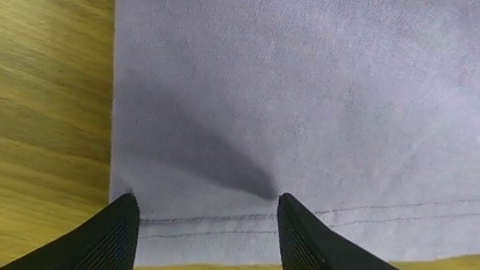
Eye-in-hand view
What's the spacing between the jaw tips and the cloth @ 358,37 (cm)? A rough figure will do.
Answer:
7 centimeters
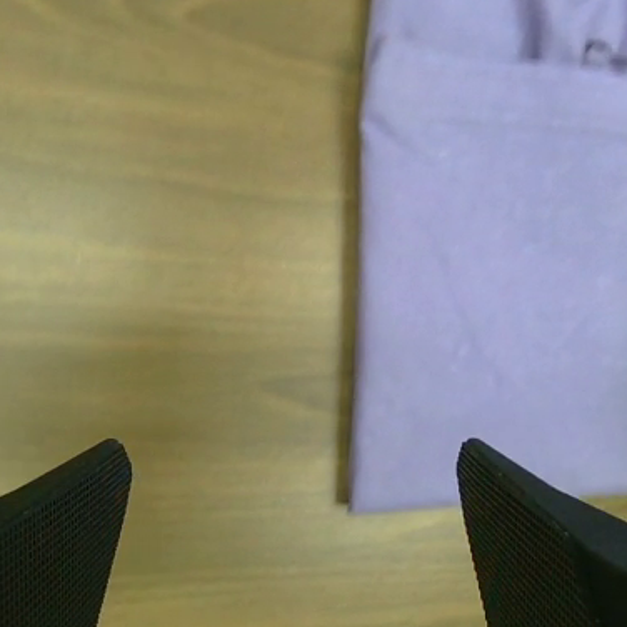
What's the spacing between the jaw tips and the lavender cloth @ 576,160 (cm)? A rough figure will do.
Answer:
23 centimeters
